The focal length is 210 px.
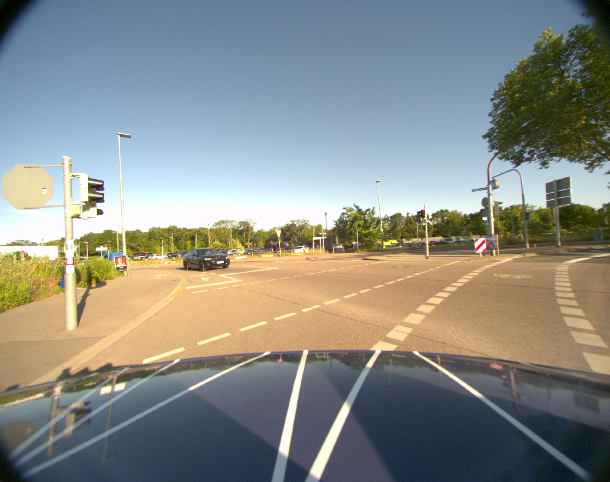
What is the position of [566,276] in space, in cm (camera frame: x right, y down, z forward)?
(863, 108, 710)

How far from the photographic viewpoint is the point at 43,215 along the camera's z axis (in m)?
4.23

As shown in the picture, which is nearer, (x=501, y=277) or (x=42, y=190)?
(x=42, y=190)

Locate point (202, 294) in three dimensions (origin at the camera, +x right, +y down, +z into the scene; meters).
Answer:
(-3.69, 1.80, 7.65)

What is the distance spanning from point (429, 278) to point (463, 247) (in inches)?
803

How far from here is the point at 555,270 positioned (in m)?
8.14

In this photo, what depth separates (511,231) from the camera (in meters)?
29.3

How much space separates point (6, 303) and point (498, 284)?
13805 millimetres

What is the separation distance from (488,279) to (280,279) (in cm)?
784

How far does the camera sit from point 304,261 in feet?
63.1

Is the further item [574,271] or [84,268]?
[84,268]

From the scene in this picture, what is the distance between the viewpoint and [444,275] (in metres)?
8.43

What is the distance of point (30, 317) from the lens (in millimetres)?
5365

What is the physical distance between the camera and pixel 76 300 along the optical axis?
23.0 ft

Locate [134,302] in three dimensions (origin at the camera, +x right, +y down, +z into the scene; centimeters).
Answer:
(-533, 182, 663)

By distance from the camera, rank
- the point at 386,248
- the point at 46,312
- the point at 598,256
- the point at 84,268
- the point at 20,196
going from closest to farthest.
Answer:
the point at 20,196 < the point at 46,312 < the point at 84,268 < the point at 598,256 < the point at 386,248

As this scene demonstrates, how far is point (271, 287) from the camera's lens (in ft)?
26.5

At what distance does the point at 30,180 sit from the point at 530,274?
558 inches

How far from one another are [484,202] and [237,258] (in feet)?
90.7

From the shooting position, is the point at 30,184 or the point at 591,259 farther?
the point at 591,259

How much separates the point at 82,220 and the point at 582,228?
4382 centimetres

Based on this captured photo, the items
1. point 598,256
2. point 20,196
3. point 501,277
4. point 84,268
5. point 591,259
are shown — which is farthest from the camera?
point 598,256

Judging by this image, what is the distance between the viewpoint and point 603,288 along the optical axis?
5512 mm
